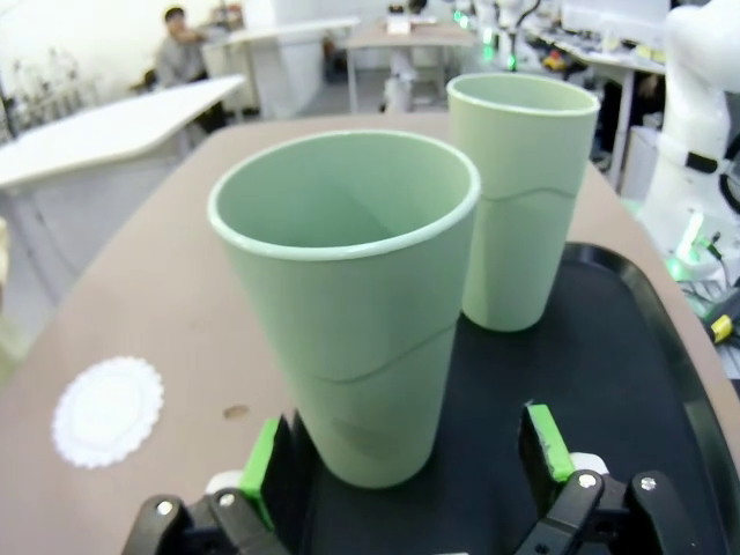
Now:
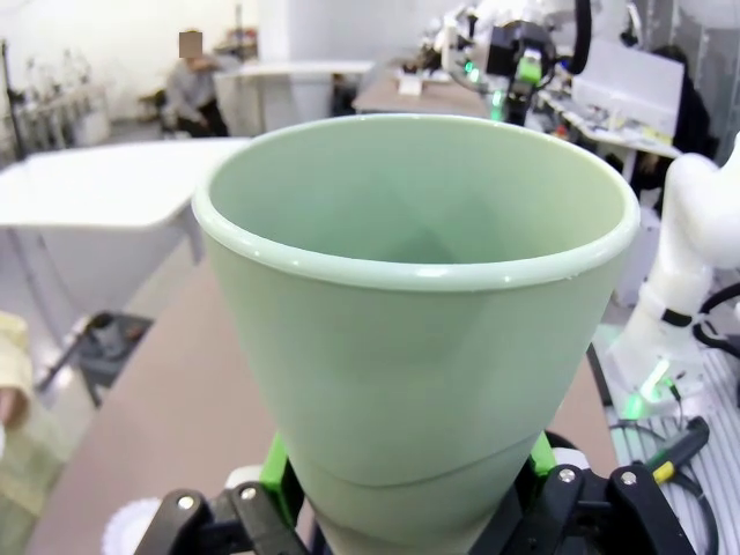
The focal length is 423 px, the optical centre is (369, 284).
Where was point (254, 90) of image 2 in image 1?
[244, 57]
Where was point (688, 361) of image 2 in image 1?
[721, 218]
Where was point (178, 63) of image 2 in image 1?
[164, 39]
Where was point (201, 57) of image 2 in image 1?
[187, 30]
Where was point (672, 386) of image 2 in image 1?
[710, 246]
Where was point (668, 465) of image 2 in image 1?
[725, 319]
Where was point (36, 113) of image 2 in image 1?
[28, 114]
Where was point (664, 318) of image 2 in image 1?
[688, 164]
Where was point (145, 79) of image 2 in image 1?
[134, 66]
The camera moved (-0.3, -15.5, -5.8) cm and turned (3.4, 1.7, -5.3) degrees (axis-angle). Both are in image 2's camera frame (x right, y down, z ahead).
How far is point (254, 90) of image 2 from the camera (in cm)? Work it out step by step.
In image 1: (244, 57)
Lens distortion: too large to triangulate
Estimated depth ≈ 334.0 cm
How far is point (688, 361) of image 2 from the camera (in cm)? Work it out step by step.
In image 1: (721, 218)
Lens distortion: too large to triangulate
Estimated depth ≈ 57.5 cm
